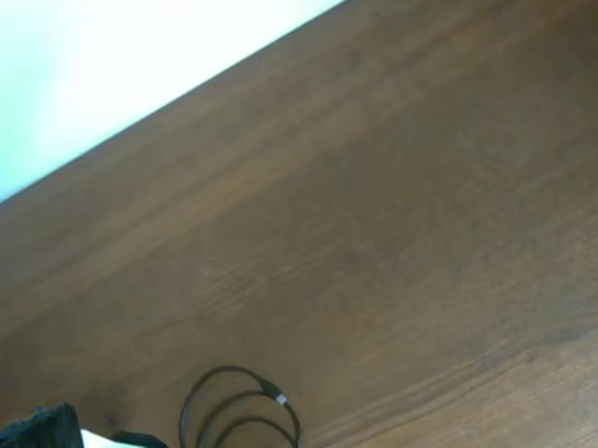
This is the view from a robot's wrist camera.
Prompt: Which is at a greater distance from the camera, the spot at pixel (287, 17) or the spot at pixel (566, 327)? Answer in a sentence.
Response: The spot at pixel (287, 17) sits farther back.

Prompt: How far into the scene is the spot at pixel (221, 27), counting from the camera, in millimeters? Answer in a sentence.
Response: It's about 569 mm away.

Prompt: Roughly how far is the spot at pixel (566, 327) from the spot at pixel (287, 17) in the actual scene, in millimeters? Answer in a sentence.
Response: It comes to 421 mm.

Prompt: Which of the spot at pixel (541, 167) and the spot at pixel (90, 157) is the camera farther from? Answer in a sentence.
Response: The spot at pixel (90, 157) lies farther out.

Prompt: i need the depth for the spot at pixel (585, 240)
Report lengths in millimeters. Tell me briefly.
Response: About 468 mm.

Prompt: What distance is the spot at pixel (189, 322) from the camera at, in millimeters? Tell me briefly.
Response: Around 554 mm.

